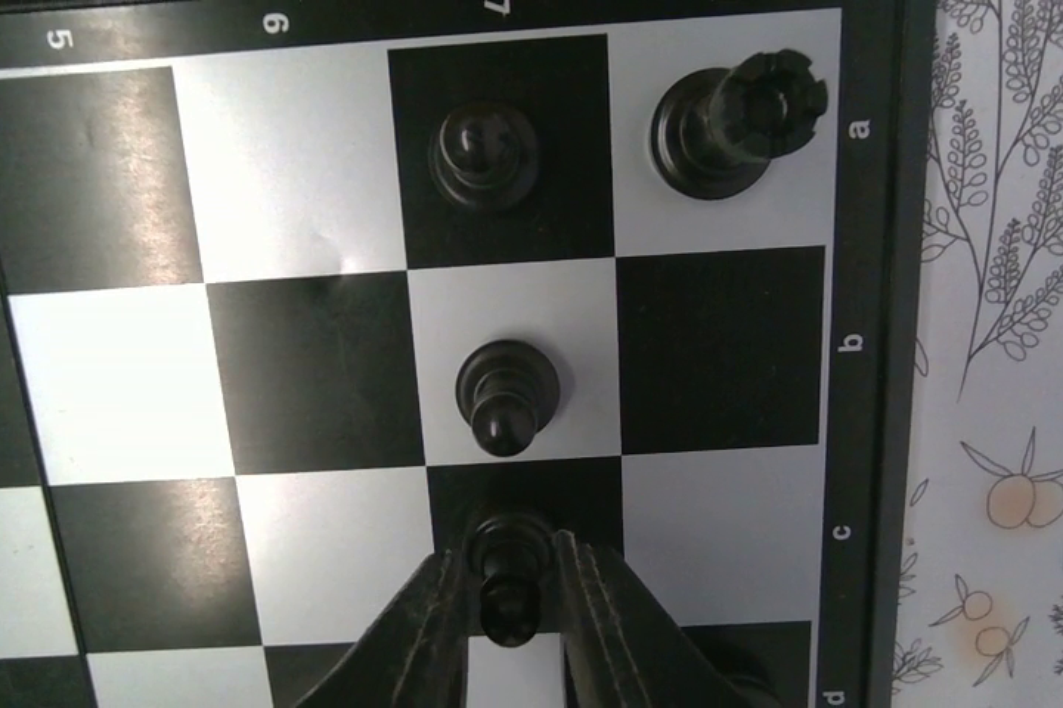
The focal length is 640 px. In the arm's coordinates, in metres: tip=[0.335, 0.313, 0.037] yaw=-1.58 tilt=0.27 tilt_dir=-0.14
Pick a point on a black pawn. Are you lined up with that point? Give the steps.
Black pawn: pixel (507, 587)
Where the gripper would land: (526, 584)
Offset right in the picture ≈ -0.003 m
Offset up in the picture ≈ 0.004 m
Picture right, in the arm's axes = (cos(yaw), sin(yaw)) = (cos(-1.58), sin(-1.58)) = (-0.009, -1.000)
Picture up, in the arm's axes = (-sin(yaw), cos(yaw)) = (1.000, -0.009)
Move = offset right × picture right + offset up × picture up = -0.003 × (-0.009, -1.000) + 0.004 × (1.000, -0.009) = (0.004, 0.003) m
Target = tip + move = (0.335, 0.313) + (0.004, 0.003) = (0.339, 0.316) m
Distance to move = √(0.004² + 0.003²) = 0.005 m
Lined up (within 0.02 m)? 0.005 < 0.02, so yes
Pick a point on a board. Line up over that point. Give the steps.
Board: pixel (871, 236)
Where the gripper would land: (526, 584)
Offset right in the picture ≈ 0.053 m
Offset up in the picture ≈ 0.050 m
Picture right, in the arm's axes = (cos(yaw), sin(yaw)) = (cos(-1.58), sin(-1.58)) = (-0.009, -1.000)
Picture up, in the arm's axes = (-sin(yaw), cos(yaw)) = (1.000, -0.009)
Move = offset right × picture right + offset up × picture up = 0.053 × (-0.009, -1.000) + 0.050 × (1.000, -0.009) = (0.050, -0.053) m
Target = tip + move = (0.335, 0.313) + (0.050, -0.053) = (0.385, 0.260) m
Distance to move = √(0.050² + (-0.053)²) = 0.073 m
Lined up before moving (within 0.02 m)? 0.073 ≥ 0.02, so no
